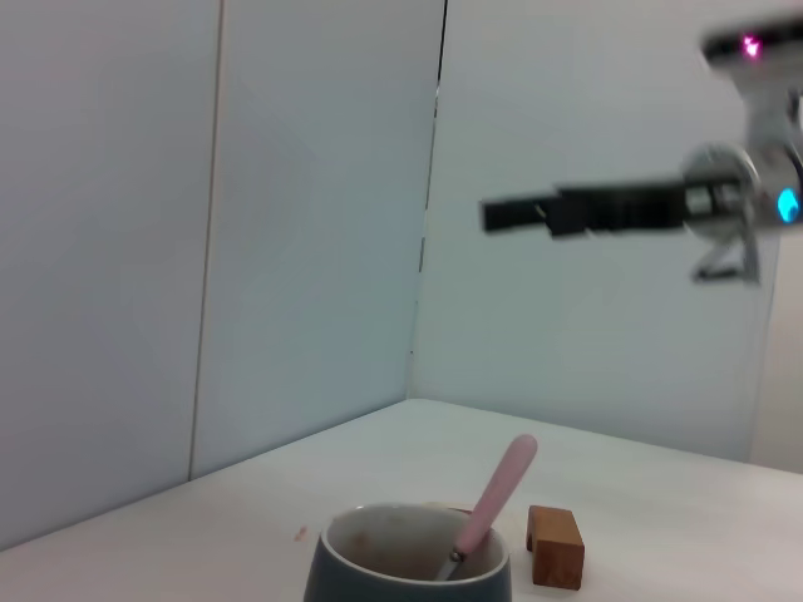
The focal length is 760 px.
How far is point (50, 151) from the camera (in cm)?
46.7
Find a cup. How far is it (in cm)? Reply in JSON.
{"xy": [383, 552], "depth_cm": 33.4}
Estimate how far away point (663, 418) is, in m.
0.881
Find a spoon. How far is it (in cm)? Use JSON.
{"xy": [481, 519], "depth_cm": 32.1}
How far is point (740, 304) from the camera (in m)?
0.846
